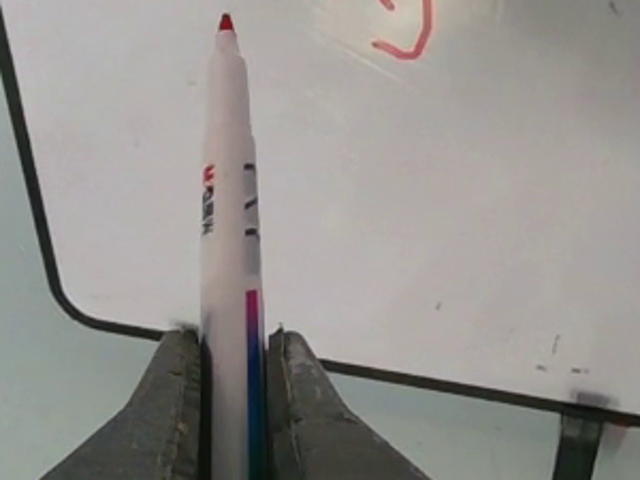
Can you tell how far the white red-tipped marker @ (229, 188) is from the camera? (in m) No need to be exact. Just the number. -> 0.15
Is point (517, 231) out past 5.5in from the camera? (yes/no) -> yes
